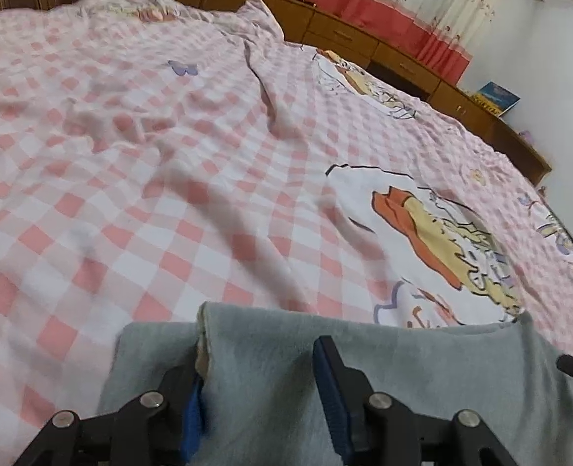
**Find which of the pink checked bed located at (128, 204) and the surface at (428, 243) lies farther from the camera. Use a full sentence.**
Of the pink checked bed located at (128, 204) and the surface at (428, 243), the one sitting further away is the surface at (428, 243).

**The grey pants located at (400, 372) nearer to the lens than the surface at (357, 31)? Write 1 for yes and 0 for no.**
1

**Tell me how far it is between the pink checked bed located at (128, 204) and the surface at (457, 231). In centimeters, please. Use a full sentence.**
The vector from the pink checked bed located at (128, 204) to the surface at (457, 231) has a length of 40.3 centimeters.

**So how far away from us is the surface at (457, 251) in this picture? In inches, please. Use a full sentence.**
The camera is separated from the surface at (457, 251) by 11.9 inches.

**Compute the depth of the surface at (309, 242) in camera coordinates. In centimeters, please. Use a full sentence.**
The range from the camera to the surface at (309, 242) is 20.9 centimeters.

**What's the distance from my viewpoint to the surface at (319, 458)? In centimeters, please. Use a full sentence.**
The distance between the lens and the surface at (319, 458) is 9.9 centimeters.

